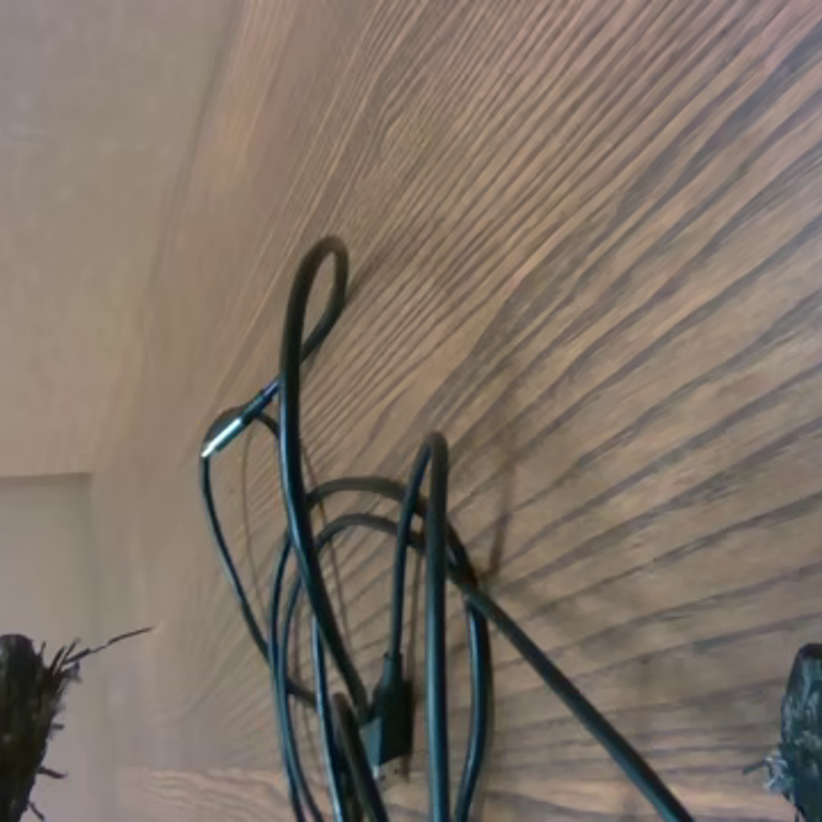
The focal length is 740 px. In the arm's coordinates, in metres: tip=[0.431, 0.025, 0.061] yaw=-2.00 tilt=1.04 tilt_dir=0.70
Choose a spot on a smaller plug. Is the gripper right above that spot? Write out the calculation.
Smaller plug: pixel (391, 718)
Spot straight below the gripper: (765, 590)
Error right in the image: about -0.134 m
Error up in the image: about -0.078 m
Image right, in the arm's axes = (cos(yaw), sin(yaw)) = (cos(-2.00), sin(-2.00)) = (-0.416, -0.909)
Image up, in the arm's axes = (-sin(yaw), cos(yaw)) = (0.909, -0.416)
Move = error right * image right + error up * image up = -0.134 * (-0.416, -0.909) + (-0.078) * (0.909, -0.416) = (-0.015, 0.154) m
Goal = tip + move = (0.431, 0.025) + (-0.015, 0.154) = (0.416, 0.179) m
Distance to move = sqrt((-0.015)^2 + 0.154^2) = 0.155 m
Lined up (within 0.02 m)? 0.155 >= 0.02, so no
